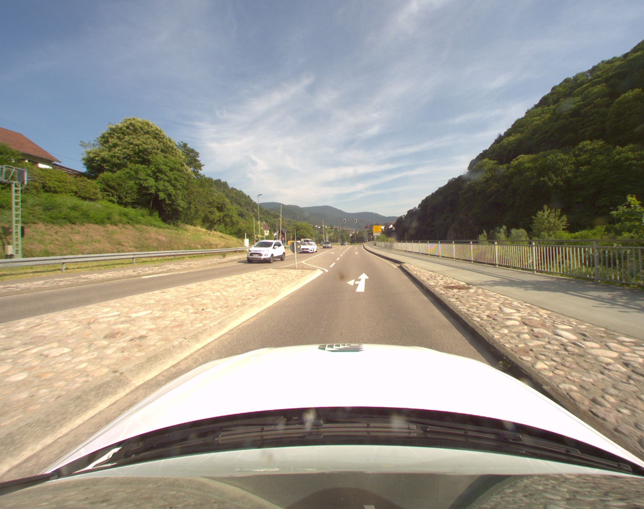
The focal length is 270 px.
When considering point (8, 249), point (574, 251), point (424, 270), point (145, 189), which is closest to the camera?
point (574, 251)

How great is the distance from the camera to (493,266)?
11.9m

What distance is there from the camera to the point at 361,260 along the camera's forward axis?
20.5 metres

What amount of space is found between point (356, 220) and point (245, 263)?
56241 millimetres

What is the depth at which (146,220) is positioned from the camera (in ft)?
124

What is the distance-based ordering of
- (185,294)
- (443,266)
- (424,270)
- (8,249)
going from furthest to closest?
1. (8,249)
2. (443,266)
3. (424,270)
4. (185,294)

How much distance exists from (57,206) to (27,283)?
81.0 feet

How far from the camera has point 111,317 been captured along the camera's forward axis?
16.0ft

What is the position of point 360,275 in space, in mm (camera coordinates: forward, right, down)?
(12145, 1732, 889)

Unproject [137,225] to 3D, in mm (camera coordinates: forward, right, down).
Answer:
(35397, -22930, -3620)

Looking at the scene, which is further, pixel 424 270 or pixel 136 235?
pixel 136 235

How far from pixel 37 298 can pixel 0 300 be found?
710mm

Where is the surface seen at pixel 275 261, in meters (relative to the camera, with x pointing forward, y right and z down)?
(20.36, -3.32, 0.51)

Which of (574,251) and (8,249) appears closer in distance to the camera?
(574,251)

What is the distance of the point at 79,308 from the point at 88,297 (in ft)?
8.61

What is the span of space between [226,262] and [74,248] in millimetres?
15904

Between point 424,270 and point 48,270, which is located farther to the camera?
point 48,270

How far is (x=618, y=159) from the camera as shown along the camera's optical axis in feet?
233

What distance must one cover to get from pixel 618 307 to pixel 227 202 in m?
61.0

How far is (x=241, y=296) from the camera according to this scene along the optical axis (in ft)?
22.1

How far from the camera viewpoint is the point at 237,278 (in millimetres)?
9838

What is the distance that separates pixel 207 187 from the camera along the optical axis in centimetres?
5460

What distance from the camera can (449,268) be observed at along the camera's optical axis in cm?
1135
